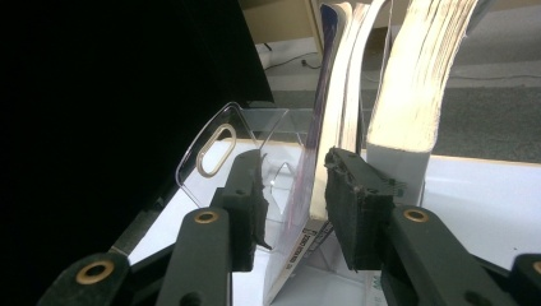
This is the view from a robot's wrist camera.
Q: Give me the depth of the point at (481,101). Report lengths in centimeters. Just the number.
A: 125.8
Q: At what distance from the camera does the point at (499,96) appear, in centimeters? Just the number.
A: 124.1
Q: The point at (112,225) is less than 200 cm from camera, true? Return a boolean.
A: True
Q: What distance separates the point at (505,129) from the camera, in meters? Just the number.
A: 1.114
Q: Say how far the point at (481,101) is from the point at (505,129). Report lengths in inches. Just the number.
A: 8.0
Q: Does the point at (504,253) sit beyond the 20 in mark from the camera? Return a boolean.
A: False
